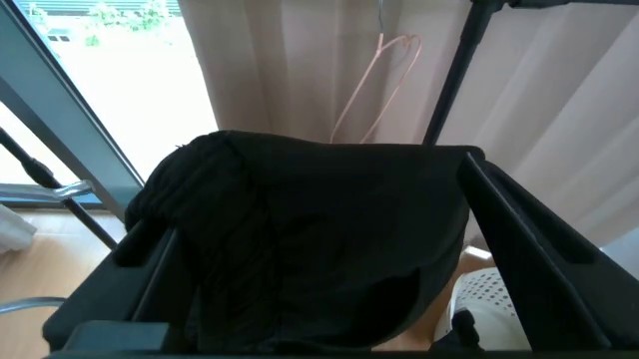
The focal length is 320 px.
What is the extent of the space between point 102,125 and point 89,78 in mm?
218

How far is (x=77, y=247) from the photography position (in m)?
1.34

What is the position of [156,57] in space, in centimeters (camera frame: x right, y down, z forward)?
(-44.8, -34.1, 87.6)

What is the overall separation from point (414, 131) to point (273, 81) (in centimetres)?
35.8

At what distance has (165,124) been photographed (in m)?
1.11

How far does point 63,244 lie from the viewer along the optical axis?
1.34m

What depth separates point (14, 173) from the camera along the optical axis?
133.1cm

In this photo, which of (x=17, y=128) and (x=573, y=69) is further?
(x=17, y=128)

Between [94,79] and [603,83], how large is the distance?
4.263ft

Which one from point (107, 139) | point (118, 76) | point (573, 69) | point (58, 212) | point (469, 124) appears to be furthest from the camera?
point (58, 212)

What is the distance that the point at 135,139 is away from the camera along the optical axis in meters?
1.19

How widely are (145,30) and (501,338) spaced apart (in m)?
1.51

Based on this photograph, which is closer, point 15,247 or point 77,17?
point 77,17

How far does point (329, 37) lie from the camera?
23.83 inches

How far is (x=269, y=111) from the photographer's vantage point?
2.538 feet

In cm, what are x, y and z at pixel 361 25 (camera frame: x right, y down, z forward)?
(7.7, -28.2, 57.9)

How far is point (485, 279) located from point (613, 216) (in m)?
0.47

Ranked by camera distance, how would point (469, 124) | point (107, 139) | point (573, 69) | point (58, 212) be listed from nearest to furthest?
point (573, 69)
point (469, 124)
point (107, 139)
point (58, 212)

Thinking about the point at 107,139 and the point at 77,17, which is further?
the point at 107,139

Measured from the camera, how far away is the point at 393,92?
69.7 centimetres

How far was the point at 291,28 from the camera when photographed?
59.6cm

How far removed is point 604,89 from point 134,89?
1.21 meters

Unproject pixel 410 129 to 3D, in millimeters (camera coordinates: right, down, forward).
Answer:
(223, -126, 784)
